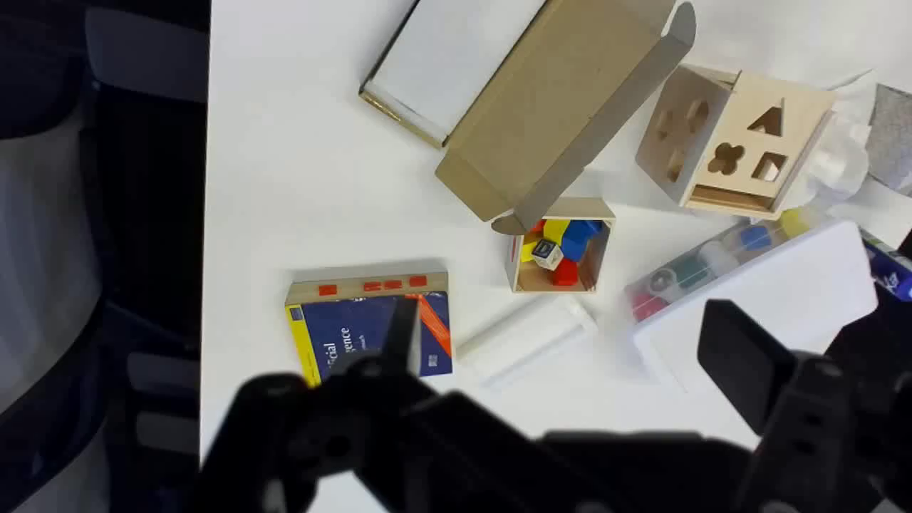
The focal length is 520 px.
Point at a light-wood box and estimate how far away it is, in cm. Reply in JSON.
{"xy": [736, 123], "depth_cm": 59.1}
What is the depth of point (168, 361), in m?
1.021
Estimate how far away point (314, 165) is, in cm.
69.6
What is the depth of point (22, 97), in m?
0.776
